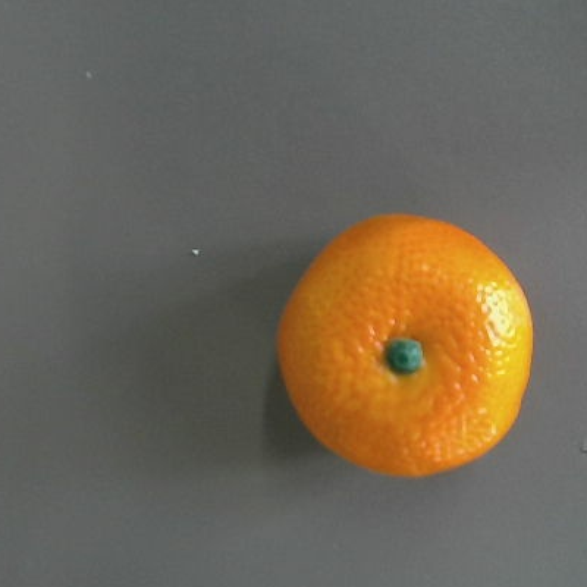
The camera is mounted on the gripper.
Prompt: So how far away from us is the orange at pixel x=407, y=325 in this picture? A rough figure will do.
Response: 7 inches

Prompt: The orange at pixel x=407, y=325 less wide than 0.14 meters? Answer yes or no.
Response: yes

